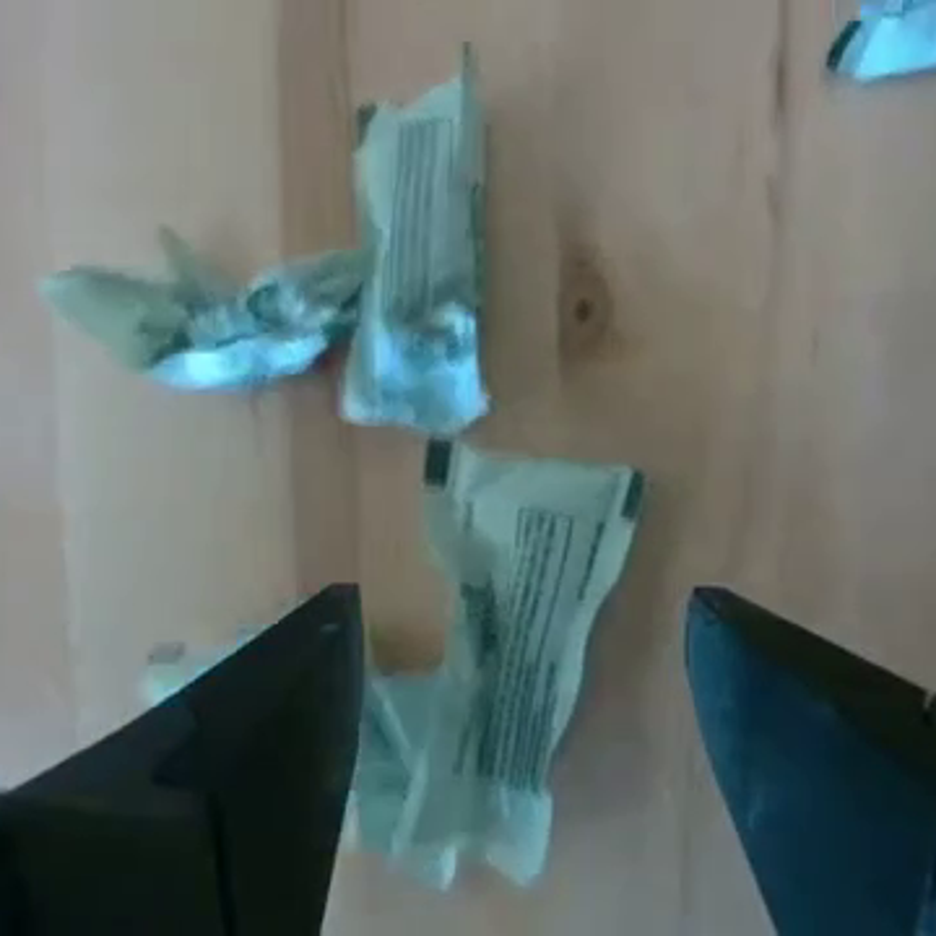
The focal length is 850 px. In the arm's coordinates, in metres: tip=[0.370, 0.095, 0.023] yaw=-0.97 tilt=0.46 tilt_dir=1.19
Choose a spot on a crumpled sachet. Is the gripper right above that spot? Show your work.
Crumpled sachet: at (510, 651)
Spot straight below the gripper: (543, 612)
Error right in the image: about -0.005 m
Error up in the image: about -0.006 m
Image right, in the arm's axes = (cos(yaw), sin(yaw)) = (cos(-0.97), sin(-0.97)) = (0.565, -0.825)
Image up, in the arm's axes = (-sin(yaw), cos(yaw)) = (0.825, 0.565)
Move = error right * image right + error up * image up = -0.005 * (0.565, -0.825) + (-0.006) * (0.825, 0.565) = (-0.008, 0.001) m
Target = tip + move = (0.370, 0.095) + (-0.008, 0.001) = (0.362, 0.096) m
Distance to move = sqrt((-0.008)^2 + 0.001^2) = 0.008 m
Lined up (within 0.02 m)? 0.008 < 0.02, so yes
